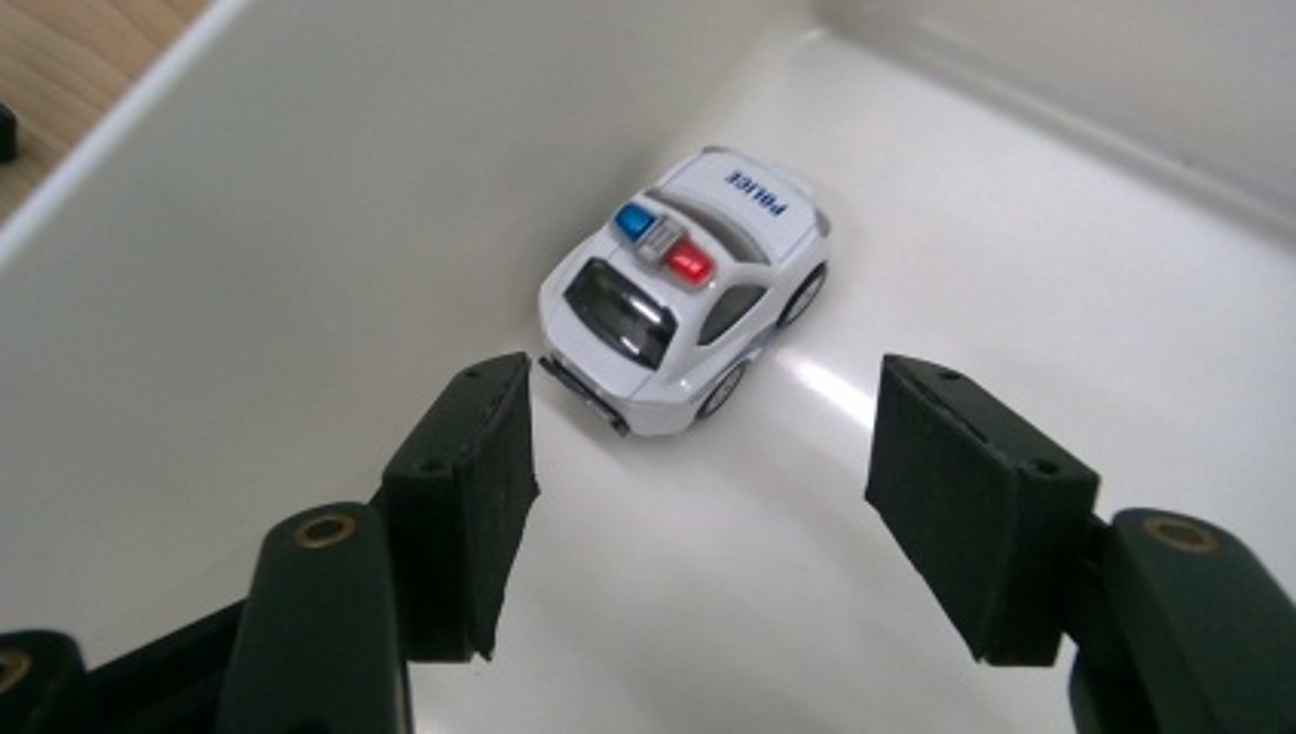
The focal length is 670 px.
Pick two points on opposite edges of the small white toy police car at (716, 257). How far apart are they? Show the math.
Physical size ≈ 6.2 cm
Opposite edges: (582, 392), (794, 180)
Apparent size = sqrt((794 - 582)^2 + (392 - 180)^2) = 300 px
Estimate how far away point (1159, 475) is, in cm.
13.0
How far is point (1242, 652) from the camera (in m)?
0.051
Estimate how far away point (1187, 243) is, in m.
0.139
